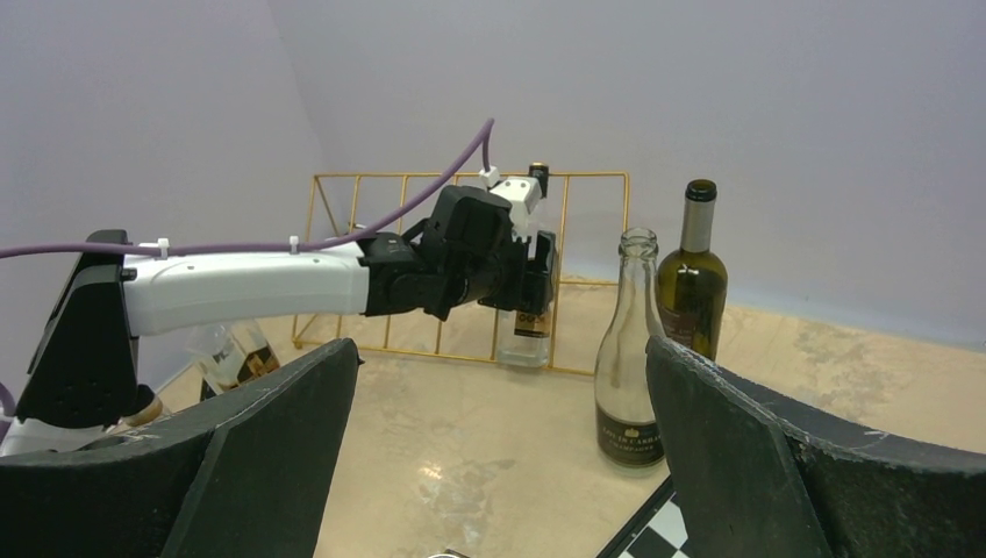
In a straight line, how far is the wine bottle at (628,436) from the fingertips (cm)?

Close to 40.9 centimeters.

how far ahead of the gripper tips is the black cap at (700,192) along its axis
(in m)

The black cap at (700,192) is 0.303 meters ahead.

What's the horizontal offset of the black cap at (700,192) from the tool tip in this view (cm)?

Close to 18.7 centimeters right.

